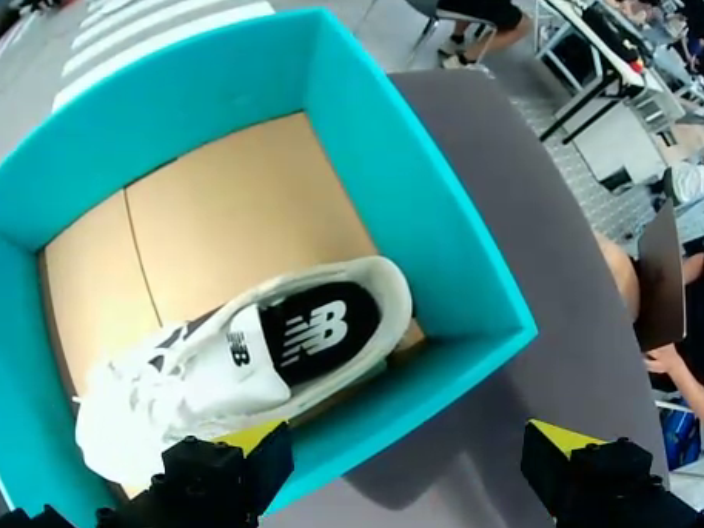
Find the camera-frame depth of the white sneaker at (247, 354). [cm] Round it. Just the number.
16
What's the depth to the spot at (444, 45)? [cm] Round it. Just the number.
156
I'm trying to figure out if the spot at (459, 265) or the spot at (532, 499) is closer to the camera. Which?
spot at (459, 265)
